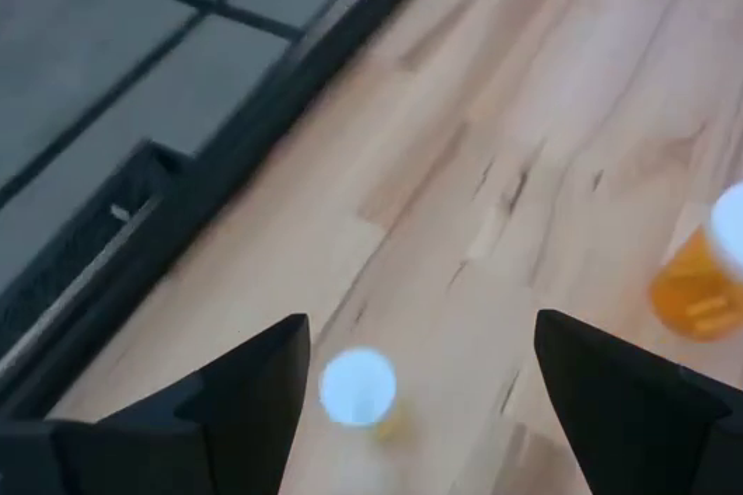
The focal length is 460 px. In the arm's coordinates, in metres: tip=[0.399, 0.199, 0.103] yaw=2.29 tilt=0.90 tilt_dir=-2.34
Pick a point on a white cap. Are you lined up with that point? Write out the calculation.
White cap: pixel (356, 383)
Going straight down, the gripper lands at: (429, 422)
Error right in the picture ≈ -0.023 m
Error up in the picture ≈ 0.001 m
Picture right, in the arm's axes = (cos(yaw), sin(yaw)) = (cos(2.29), sin(2.29)) = (-0.659, 0.752)
Picture up, in the arm's axes = (-sin(yaw), cos(yaw)) = (-0.752, -0.659)
Move = error right × picture right + error up × picture up = -0.023 × (-0.659, 0.752) + 0.001 × (-0.752, -0.659) = (0.014, -0.018) m
Target = tip + move = (0.399, 0.199) + (0.014, -0.018) = (0.413, 0.181) m
Distance to move = √(0.014² + (-0.018)²) = 0.023 m
Lined up (within 0.02 m)? 0.023 ≥ 0.02, so no
